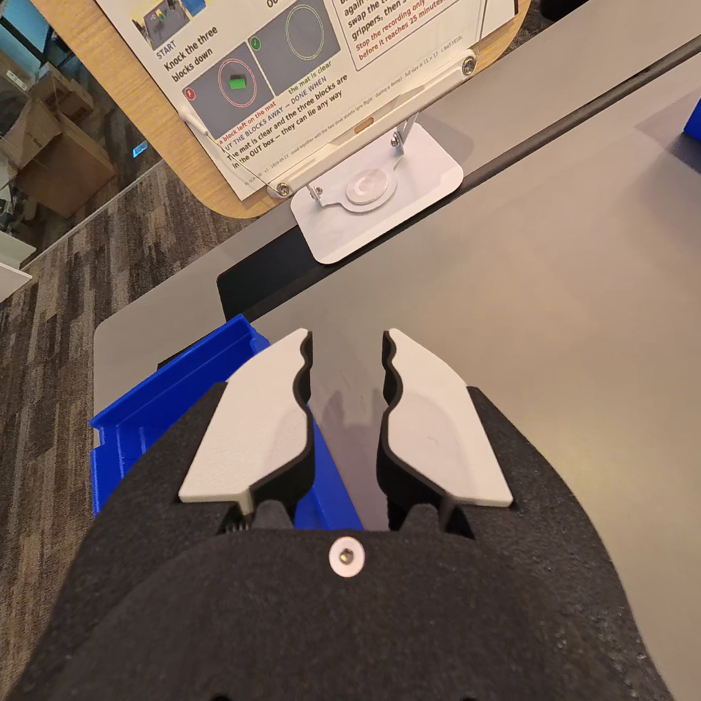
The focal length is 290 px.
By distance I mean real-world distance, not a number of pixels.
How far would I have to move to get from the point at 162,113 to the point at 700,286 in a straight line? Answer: About 19.0 in
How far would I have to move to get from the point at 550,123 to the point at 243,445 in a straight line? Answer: About 19.9 in
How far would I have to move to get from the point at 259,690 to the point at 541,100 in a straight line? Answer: About 22.3 in
